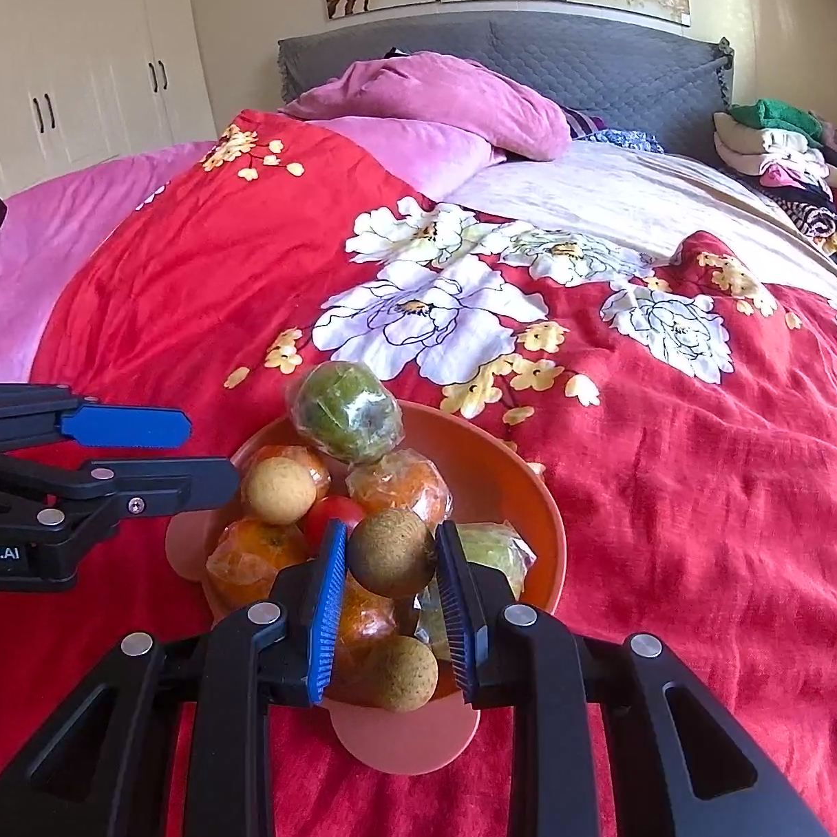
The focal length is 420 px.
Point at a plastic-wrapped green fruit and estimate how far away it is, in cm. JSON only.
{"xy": [344, 420], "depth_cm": 16.1}
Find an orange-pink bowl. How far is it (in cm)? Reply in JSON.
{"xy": [504, 473], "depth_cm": 16.7}
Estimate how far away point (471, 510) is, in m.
0.170
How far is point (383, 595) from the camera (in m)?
0.112
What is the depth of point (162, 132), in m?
1.759
